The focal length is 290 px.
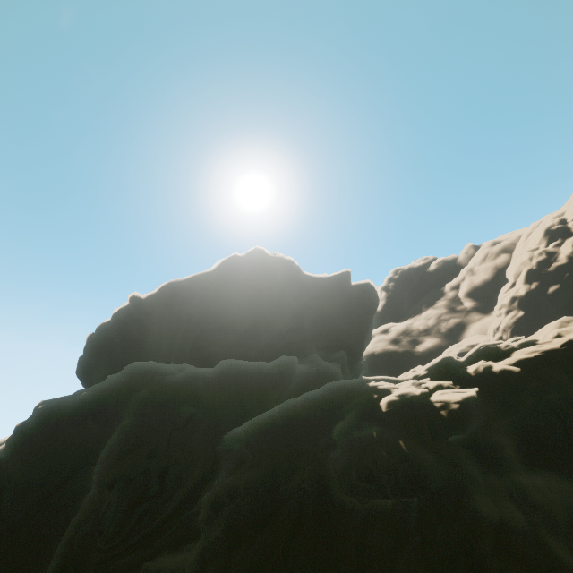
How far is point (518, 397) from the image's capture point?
1414 cm

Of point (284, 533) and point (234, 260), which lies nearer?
point (284, 533)

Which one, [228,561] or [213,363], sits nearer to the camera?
[228,561]

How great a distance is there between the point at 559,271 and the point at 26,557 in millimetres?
73179

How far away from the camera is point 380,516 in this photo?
39.3 feet

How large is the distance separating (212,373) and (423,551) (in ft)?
51.9

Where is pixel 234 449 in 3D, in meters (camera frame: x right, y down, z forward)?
(-3.12, 9.73, 17.06)

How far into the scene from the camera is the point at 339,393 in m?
17.0

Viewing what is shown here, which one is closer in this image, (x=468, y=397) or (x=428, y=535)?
(x=428, y=535)

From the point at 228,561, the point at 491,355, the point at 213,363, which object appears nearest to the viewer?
the point at 228,561

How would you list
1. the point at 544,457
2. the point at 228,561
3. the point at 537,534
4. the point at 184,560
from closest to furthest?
the point at 537,534
the point at 228,561
the point at 544,457
the point at 184,560

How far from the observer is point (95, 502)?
50.0 ft

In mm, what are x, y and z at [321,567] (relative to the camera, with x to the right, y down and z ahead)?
(1442, 11442, 11680)

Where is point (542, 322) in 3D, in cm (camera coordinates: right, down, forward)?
(4651, 660, 5212)

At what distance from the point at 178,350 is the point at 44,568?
2239 centimetres

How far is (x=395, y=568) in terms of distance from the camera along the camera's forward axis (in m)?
10.3

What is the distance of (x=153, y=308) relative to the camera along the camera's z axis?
142 ft

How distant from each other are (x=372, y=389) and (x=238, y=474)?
27.8ft

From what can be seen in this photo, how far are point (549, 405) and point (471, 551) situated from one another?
29.9 feet

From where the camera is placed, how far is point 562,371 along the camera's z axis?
47.6 feet

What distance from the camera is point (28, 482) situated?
52.6 ft

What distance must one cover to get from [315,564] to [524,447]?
1124cm

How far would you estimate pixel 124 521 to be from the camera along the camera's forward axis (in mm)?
14461
